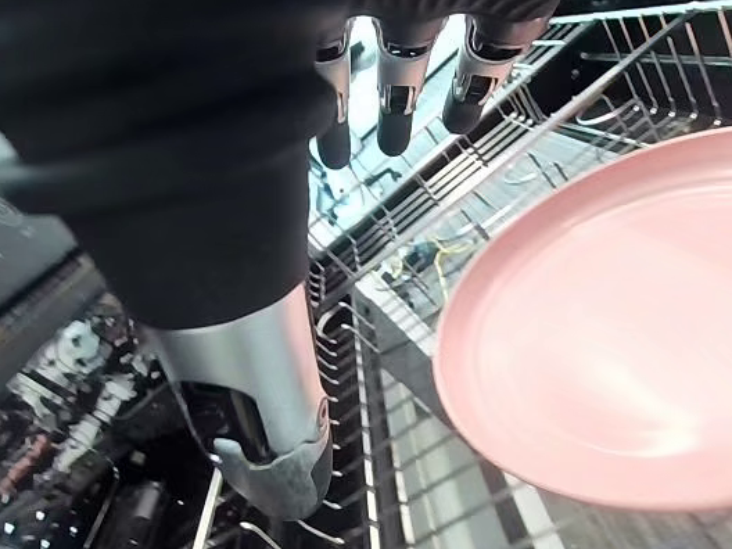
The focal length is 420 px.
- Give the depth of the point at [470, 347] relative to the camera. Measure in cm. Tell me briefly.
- The depth of the point at [470, 347] is 23 centimetres.
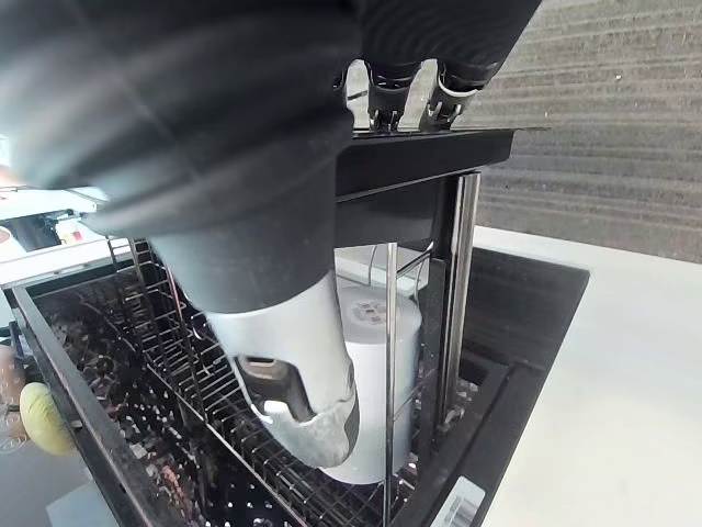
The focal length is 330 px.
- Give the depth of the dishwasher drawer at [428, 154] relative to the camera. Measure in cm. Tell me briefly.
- The depth of the dishwasher drawer at [428, 154] is 12 centimetres.
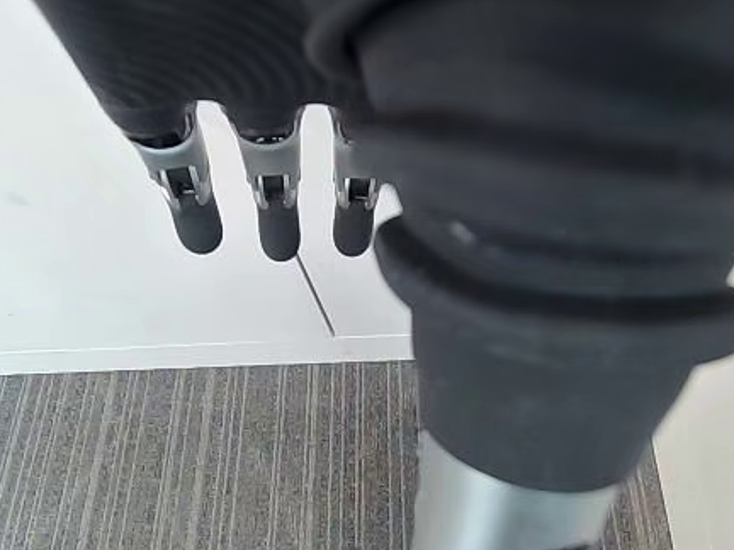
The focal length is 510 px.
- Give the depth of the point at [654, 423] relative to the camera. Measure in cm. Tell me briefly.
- The depth of the point at [654, 423] is 8 centimetres.
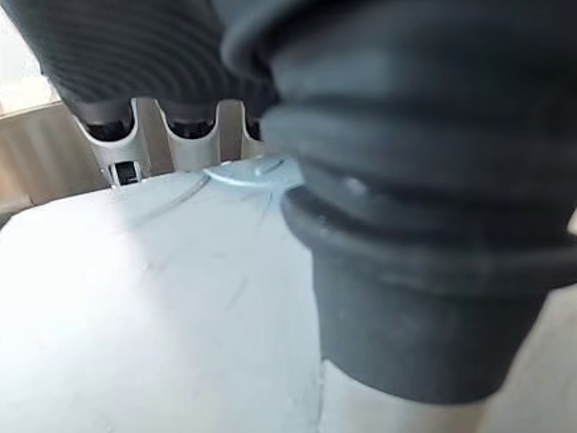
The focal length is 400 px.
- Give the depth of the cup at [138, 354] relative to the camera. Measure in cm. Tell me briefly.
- The depth of the cup at [138, 354] is 8 centimetres.
